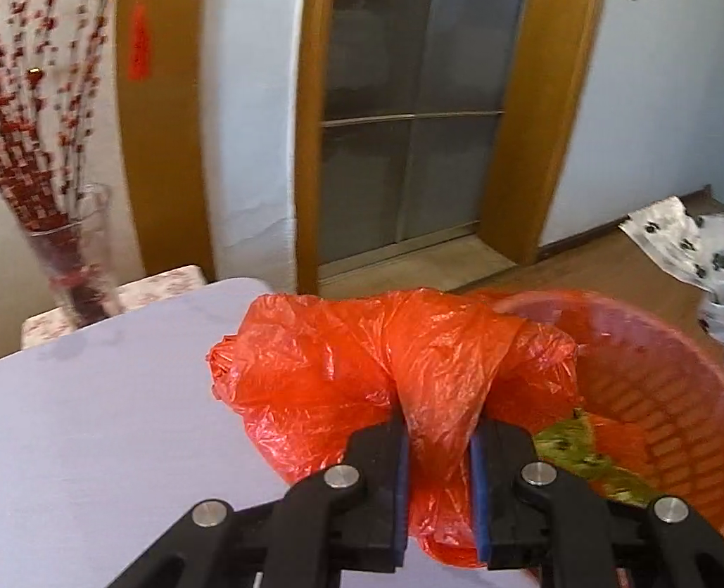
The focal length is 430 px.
Let me know the depth of the surface at 375,3. Report lengths in mm.
The camera is 1028 mm from the surface at 375,3.

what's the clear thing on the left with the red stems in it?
It's a clear vase holding tall decorative stems.

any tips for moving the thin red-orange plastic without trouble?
Pinch a bunched-up part firmly and lift slowly so it doesn't tear or snag on the basket.

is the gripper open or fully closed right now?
It's partly open, with the jaws apart and red-orange plastic between them.

I want to know how far the bin at 675,392 is from the camera. Report lengths in mm.
Estimated at 336 mm.

